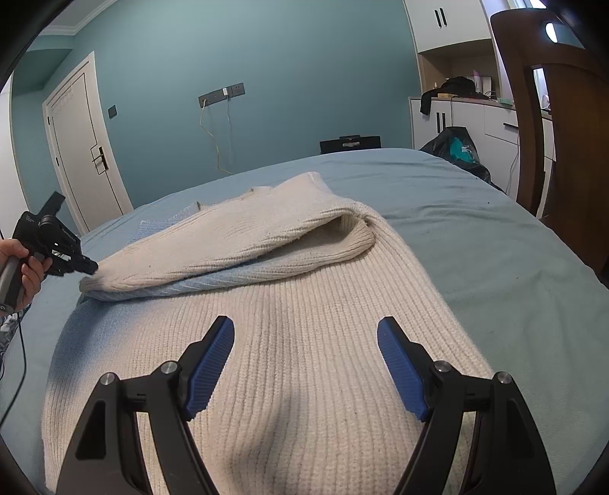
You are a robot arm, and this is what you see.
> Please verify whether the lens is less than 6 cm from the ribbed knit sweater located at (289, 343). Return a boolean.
false
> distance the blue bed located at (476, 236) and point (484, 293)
10.6 cm
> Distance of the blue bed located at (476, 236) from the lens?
23.6 cm
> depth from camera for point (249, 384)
12.1 cm
